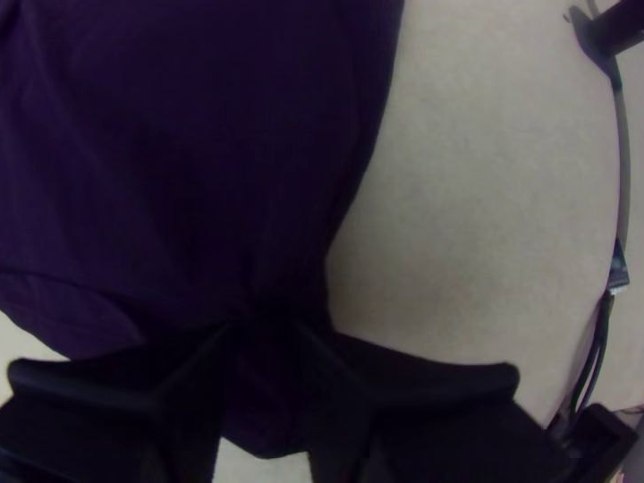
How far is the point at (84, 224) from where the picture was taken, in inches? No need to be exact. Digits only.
4
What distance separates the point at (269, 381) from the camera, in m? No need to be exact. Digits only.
0.12
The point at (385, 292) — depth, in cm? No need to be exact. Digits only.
12
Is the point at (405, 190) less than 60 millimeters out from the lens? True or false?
false
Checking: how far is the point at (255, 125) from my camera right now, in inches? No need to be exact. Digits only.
4
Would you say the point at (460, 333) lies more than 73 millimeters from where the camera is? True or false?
true
